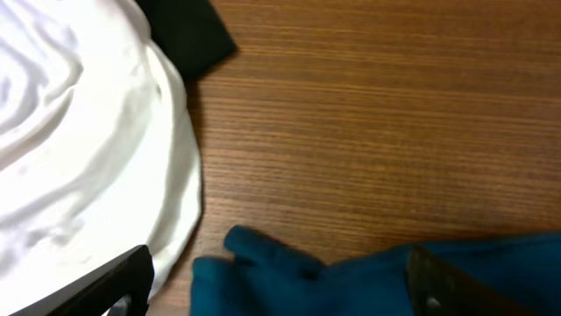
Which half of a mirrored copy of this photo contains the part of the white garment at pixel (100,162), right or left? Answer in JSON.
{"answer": "right"}
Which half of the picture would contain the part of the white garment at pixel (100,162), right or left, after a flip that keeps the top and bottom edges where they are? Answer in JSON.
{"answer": "right"}
